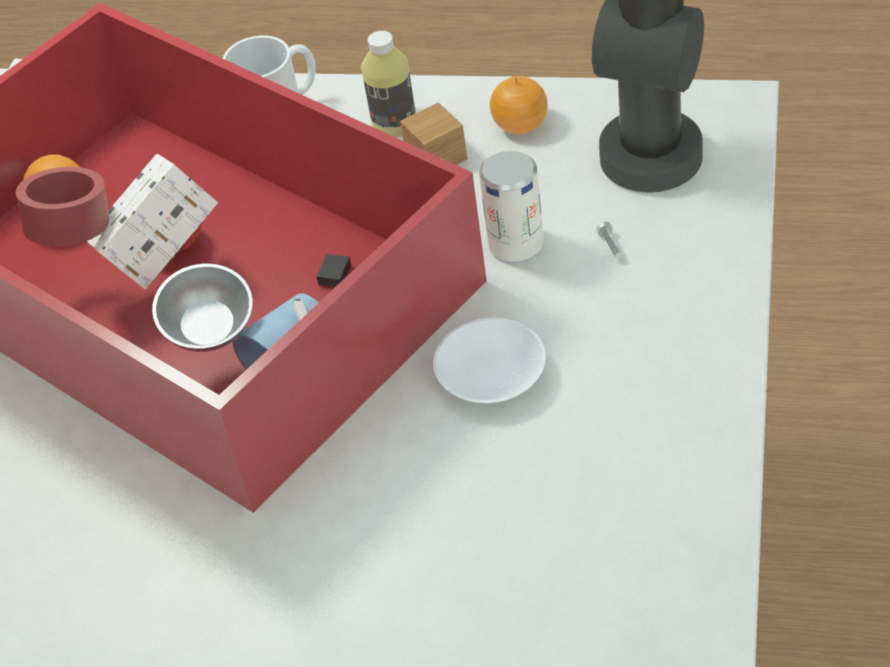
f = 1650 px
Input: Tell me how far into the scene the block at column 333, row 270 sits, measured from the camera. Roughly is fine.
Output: Roughly 1.9 metres.
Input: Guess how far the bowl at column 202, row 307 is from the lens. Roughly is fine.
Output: Roughly 1.8 metres.
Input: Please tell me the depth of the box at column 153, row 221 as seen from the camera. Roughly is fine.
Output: Roughly 1.9 metres.
